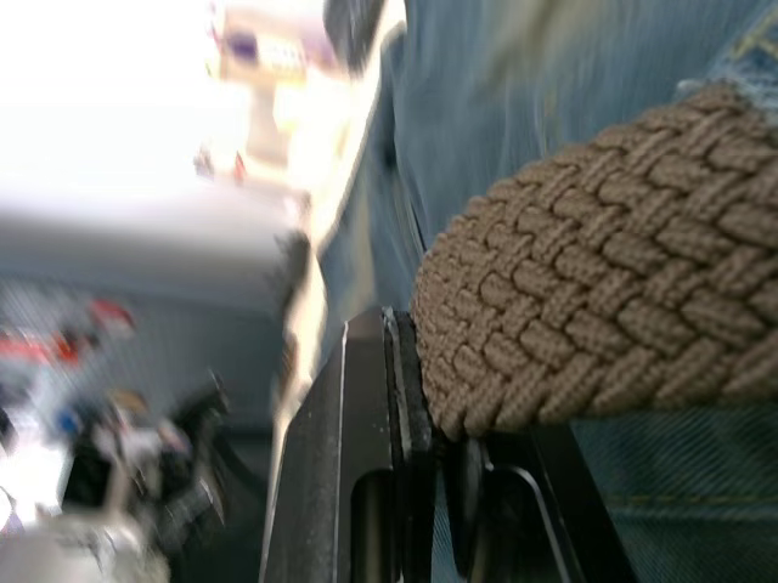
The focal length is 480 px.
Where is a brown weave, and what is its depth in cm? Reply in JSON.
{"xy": [605, 284], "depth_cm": 5.3}
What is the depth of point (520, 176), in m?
0.07
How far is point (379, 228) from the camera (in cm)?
34.9
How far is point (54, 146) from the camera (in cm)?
86.6
